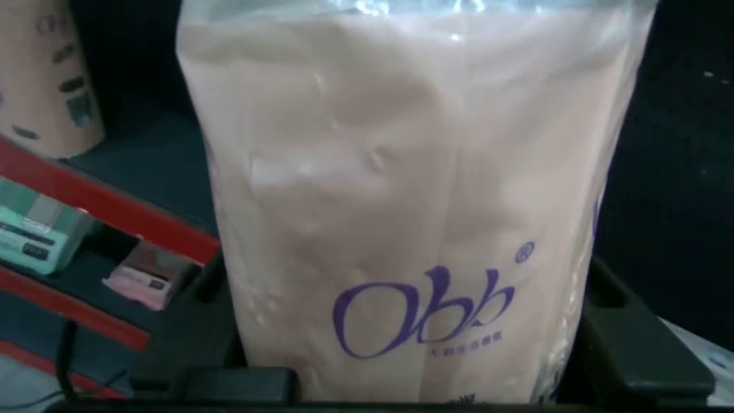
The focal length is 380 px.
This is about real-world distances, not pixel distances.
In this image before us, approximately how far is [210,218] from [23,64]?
8.20 inches

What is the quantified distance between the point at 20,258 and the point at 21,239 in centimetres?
3.6

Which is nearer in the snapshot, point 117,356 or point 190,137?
point 190,137

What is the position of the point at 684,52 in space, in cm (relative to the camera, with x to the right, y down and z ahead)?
(37.5, -18.1, 43.6)

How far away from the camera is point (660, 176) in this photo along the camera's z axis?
533 mm

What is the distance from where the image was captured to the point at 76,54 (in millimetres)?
368

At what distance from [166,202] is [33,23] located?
18.6cm

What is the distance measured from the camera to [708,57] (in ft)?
1.420

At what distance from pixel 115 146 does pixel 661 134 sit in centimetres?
68.9

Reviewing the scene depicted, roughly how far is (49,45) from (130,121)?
13.8 cm

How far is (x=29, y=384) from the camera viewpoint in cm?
98.6

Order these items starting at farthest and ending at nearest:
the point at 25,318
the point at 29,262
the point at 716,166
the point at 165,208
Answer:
the point at 25,318
the point at 29,262
the point at 716,166
the point at 165,208

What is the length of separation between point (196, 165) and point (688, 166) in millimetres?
651

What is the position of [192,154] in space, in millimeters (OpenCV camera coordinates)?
(-209, -65, 467)

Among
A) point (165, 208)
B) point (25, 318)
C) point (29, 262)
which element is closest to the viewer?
point (165, 208)

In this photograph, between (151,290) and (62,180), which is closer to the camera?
(62,180)

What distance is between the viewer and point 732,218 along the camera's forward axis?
538 millimetres

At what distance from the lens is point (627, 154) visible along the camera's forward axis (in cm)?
52.7

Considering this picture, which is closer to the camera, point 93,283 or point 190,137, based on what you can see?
point 190,137

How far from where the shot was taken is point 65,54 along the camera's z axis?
357 mm

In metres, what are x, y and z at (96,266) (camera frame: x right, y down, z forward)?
(-0.519, 0.116, 0.744)

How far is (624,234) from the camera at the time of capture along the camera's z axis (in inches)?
23.34

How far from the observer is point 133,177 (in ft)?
1.380
